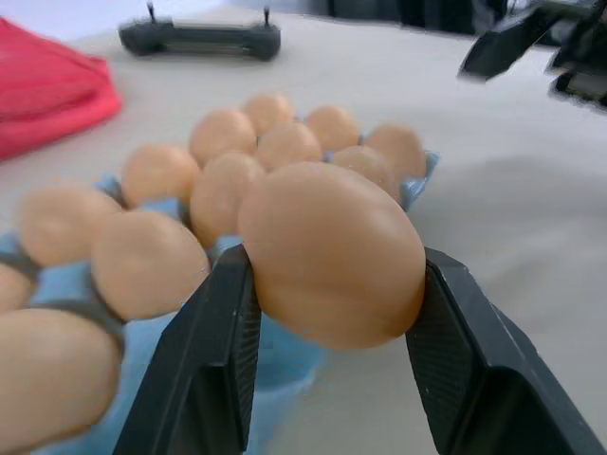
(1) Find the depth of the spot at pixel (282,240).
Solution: About 8.0 cm.
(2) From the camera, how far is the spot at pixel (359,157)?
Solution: About 20.3 cm.
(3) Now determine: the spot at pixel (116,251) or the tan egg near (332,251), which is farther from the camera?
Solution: The spot at pixel (116,251).
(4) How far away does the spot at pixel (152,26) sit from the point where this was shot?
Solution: About 51.4 cm.
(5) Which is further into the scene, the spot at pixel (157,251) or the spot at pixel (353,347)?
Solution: The spot at pixel (157,251).
